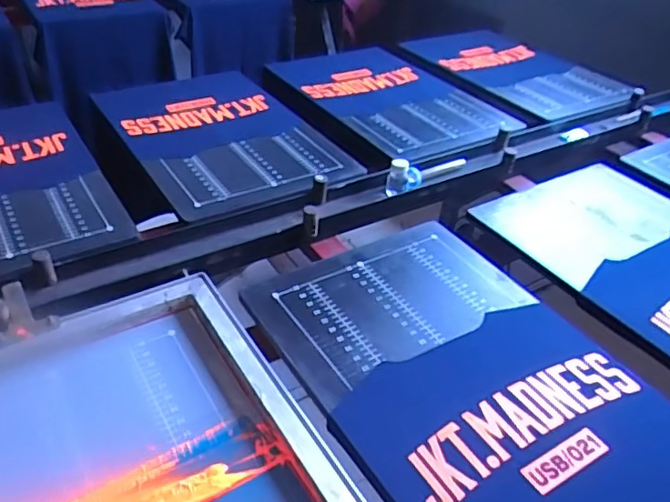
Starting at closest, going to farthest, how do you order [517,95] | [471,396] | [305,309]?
[471,396] → [305,309] → [517,95]

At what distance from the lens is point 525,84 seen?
1.513 metres

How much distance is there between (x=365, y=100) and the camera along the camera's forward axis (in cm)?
141.2

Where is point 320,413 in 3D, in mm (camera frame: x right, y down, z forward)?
(-18, 201, 714)

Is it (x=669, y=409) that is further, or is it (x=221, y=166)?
(x=221, y=166)

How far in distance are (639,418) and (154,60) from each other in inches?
64.96

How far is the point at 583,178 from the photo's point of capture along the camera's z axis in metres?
1.201

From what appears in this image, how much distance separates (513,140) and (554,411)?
65.6 centimetres

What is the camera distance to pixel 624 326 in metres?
0.874

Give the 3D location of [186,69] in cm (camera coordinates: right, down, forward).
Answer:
(-48.8, -59.6, 186.4)

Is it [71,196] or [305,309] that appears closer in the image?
[305,309]

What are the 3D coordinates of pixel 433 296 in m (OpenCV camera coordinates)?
(0.149, 0.068, 0.886)

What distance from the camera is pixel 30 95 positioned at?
1.672 metres

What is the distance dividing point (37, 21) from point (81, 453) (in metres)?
1.427

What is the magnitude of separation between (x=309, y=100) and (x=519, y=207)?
574mm

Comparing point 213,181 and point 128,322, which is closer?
point 128,322

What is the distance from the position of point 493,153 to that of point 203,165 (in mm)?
588

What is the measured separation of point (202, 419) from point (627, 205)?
0.865m

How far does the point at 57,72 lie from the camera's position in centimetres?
168.5

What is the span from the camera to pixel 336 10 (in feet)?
7.658

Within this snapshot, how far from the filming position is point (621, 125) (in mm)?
1334

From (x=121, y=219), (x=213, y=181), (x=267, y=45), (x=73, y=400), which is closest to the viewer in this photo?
(x=73, y=400)

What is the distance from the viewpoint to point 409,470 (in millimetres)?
661
